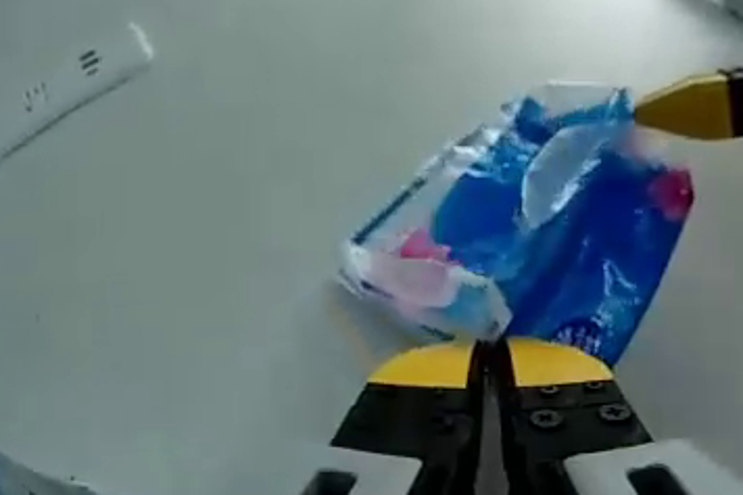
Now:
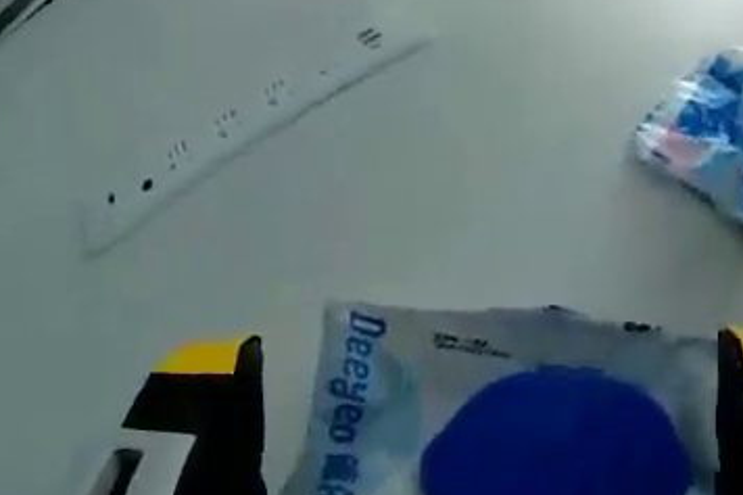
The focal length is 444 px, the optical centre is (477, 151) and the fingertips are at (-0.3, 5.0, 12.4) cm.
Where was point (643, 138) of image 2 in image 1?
[355, 259]
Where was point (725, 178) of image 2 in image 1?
[474, 325]
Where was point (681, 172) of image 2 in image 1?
[412, 312]
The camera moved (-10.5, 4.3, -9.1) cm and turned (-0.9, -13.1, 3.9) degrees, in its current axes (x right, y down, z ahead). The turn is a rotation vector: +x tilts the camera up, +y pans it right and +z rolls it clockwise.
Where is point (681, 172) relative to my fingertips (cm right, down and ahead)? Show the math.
In image 1: (412, 312)
Lens distortion: too large to triangulate
Depth by eye ≈ 23.2 cm
Right of the camera ≈ 11.5 cm
Down from the camera ≈ 1.2 cm
Offset = (right, down, depth) - fingertips = (11.5, 1.2, 23.2) - (-0.3, 5.0, 12.4) = (11.8, -3.8, 10.8) cm
If I closed now, would that point be between the fingertips? no
